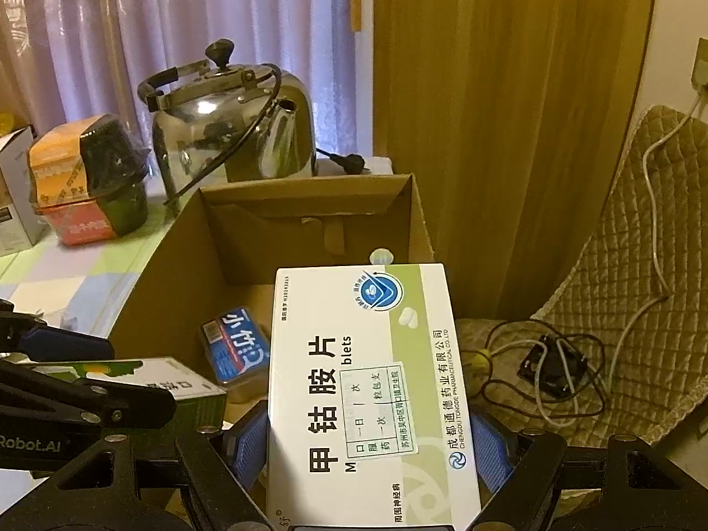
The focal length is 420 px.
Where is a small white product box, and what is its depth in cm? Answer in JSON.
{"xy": [369, 442], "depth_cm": 12.2}
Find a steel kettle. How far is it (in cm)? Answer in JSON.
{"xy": [226, 121], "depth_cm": 42.2}
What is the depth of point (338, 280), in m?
0.153
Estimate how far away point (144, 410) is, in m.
0.148
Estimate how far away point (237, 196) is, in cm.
37.5
